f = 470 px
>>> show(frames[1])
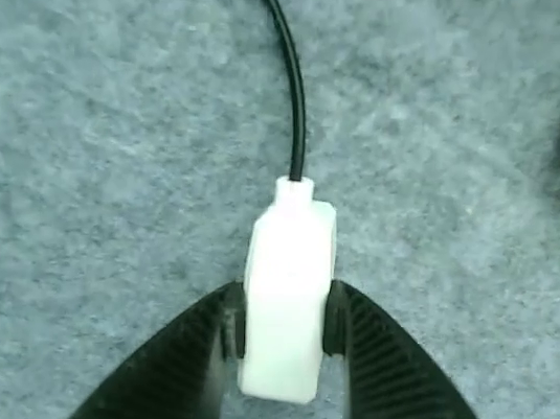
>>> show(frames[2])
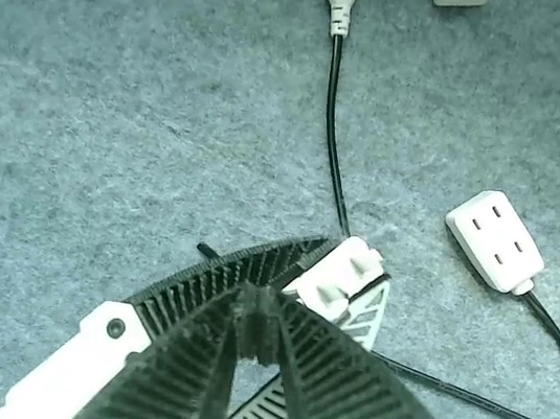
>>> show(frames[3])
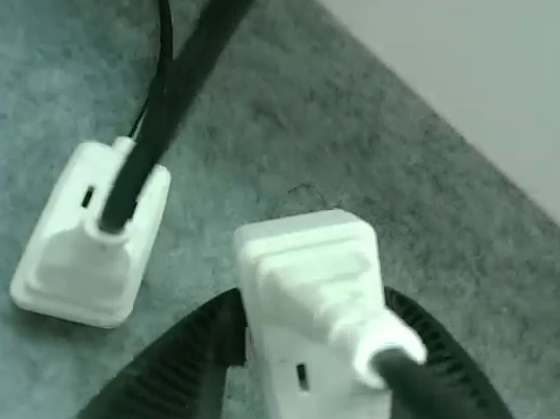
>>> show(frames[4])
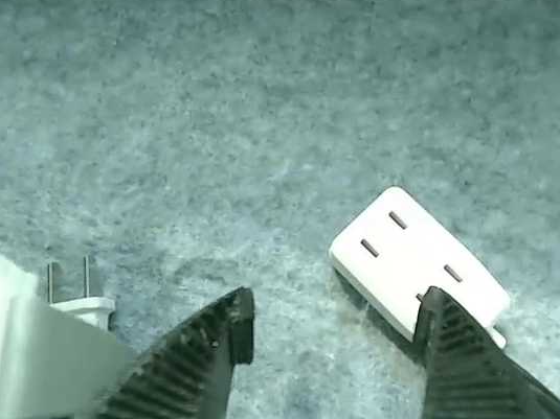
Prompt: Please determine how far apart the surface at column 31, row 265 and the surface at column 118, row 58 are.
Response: 8.7 centimetres

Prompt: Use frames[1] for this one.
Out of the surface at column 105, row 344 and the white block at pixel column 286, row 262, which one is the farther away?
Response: The surface at column 105, row 344

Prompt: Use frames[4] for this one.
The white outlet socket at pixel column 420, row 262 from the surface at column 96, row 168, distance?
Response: 12.1 centimetres

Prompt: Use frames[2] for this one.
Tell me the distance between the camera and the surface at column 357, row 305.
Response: 13.0 centimetres

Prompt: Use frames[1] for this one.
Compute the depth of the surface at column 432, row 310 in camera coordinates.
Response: 14.6 centimetres

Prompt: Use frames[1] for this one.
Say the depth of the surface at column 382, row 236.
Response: 13.7 centimetres

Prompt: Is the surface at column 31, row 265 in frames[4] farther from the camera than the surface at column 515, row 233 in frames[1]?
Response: Yes

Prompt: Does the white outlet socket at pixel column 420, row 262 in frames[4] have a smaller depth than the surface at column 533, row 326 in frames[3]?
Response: Yes

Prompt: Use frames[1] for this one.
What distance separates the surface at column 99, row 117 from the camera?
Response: 12.7 centimetres

